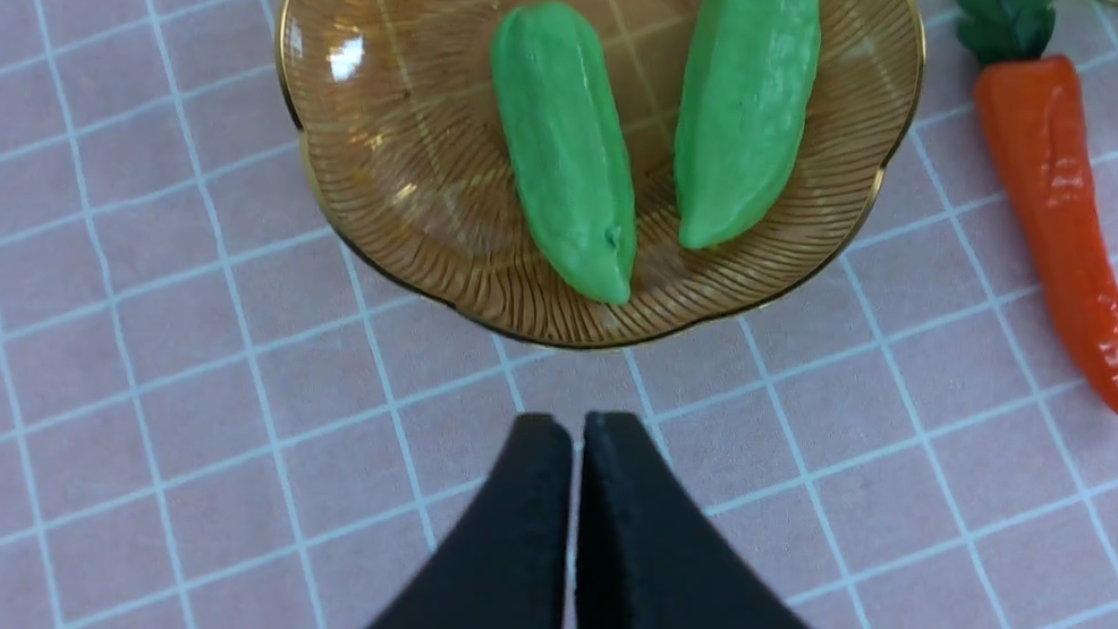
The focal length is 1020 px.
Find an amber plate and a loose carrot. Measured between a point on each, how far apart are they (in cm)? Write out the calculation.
Amber plate: pixel (332, 152), depth ≈ 40.3 cm
Loose carrot: pixel (1052, 198), depth ≈ 38.1 cm
Offset in the image plane ≈ 27.2 cm
Depth offset = 40.3 − 38.1 = 2.2 cm
Distance = √(offset in the image plane² + depth offset²) = √(27.2² + 2.2²) = 27.3 cm
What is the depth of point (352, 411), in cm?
40.3
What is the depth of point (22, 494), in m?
0.40
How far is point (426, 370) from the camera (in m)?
0.41
